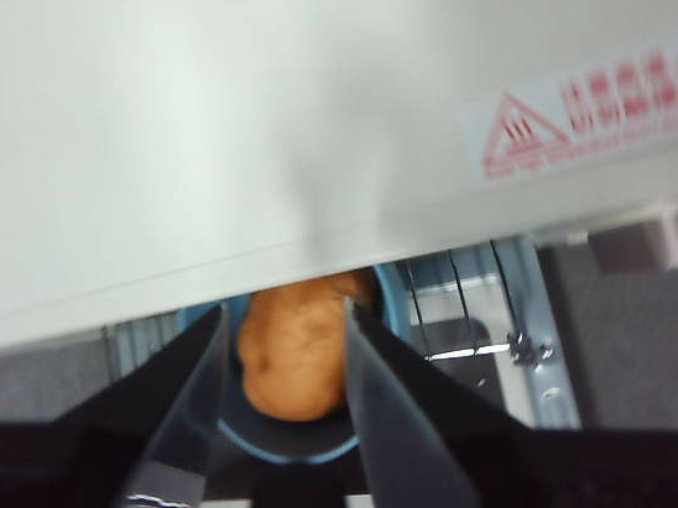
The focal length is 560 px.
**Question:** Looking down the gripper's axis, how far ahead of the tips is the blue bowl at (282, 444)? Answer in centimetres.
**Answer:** About 8.0 centimetres.

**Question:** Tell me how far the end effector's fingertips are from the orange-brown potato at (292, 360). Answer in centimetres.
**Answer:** The gap is 12.1 centimetres.

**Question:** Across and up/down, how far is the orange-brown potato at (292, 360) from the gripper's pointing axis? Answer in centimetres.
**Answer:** It's 0.1 centimetres right and 7.9 centimetres down.

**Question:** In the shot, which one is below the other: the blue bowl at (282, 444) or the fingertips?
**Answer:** The blue bowl at (282, 444) appears below the fingertips in the shot.

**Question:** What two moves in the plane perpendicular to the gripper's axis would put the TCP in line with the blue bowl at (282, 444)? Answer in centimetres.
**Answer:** Move the gripper 0.4 centimetres left and 11.6 centimetres down.

